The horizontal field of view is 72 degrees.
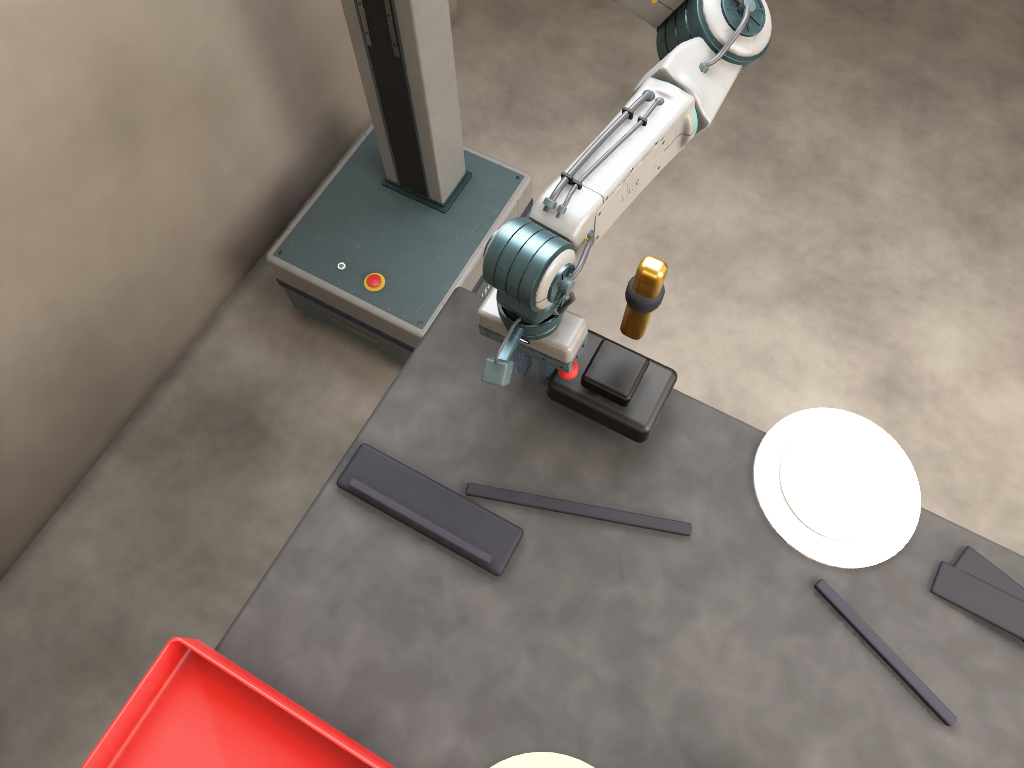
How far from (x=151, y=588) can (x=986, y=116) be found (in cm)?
261.5

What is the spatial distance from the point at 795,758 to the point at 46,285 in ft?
4.77

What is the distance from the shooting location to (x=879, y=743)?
71.0 cm

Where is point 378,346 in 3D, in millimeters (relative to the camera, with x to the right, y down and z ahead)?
(-331, -93, 1737)

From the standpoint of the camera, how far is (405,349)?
1.65 metres

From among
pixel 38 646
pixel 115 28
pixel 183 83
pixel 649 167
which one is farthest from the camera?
pixel 38 646

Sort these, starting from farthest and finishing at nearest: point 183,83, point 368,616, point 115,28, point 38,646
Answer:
point 38,646
point 183,83
point 115,28
point 368,616

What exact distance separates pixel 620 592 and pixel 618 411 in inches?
7.82

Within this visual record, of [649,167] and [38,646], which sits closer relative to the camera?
[649,167]

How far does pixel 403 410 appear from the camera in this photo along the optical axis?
85.4 centimetres

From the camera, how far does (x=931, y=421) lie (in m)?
1.72

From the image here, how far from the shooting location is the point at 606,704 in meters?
0.73

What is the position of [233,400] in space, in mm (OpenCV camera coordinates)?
(-698, 41, 1756)

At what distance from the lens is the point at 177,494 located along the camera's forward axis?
5.457ft

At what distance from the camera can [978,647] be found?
2.442 feet

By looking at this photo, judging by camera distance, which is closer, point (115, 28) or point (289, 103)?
point (115, 28)

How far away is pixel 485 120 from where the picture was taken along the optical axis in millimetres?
2104

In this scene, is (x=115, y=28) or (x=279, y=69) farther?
(x=279, y=69)

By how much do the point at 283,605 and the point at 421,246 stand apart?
1024 millimetres

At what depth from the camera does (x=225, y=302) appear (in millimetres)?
1866

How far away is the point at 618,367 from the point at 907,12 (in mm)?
2233

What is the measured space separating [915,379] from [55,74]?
76.55 inches

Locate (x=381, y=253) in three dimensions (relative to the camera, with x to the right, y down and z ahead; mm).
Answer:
(-301, -301, 1616)
